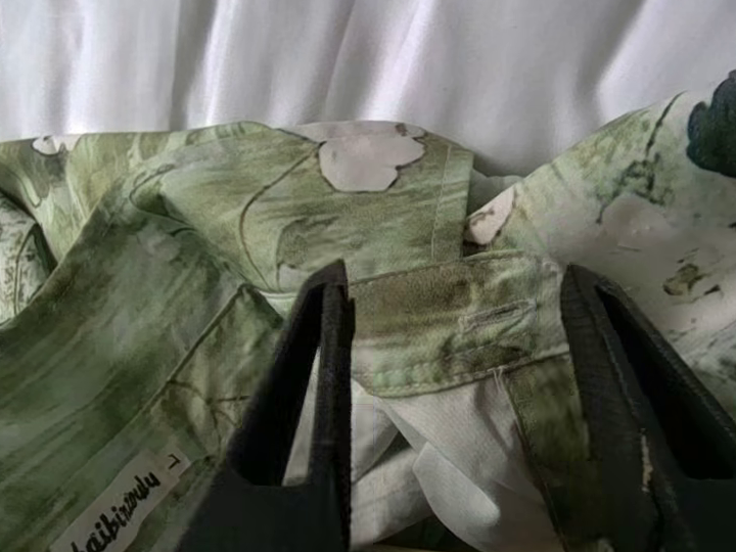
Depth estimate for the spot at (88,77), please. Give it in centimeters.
27.0 cm from the camera.

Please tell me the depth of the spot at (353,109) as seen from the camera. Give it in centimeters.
The depth is 21.2 cm.

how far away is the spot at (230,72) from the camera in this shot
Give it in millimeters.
It's 224 mm away.

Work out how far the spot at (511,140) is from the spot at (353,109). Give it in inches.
About 2.1 in.

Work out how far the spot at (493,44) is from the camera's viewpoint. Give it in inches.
Roughly 7.0 in from the viewpoint.

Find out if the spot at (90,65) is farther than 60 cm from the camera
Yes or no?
no

